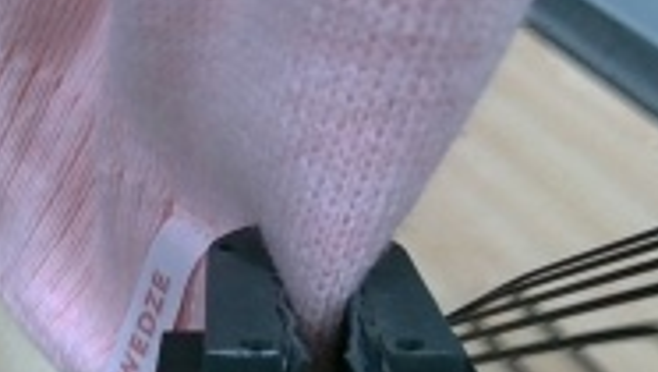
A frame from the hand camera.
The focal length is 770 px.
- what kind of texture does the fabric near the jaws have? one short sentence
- It has a knitted texture with small visible stitches.
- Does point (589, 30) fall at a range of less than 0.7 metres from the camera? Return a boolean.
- False
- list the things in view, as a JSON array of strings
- ["pink knit fabric", "fabric tag with lettering", "dark gripper jaws", "black wires or thin rods", "pale wood-look surface", "grey edge in the top right corner"]
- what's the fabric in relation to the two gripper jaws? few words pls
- pinched between them
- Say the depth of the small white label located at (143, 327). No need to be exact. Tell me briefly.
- Approximately 0.14 metres.
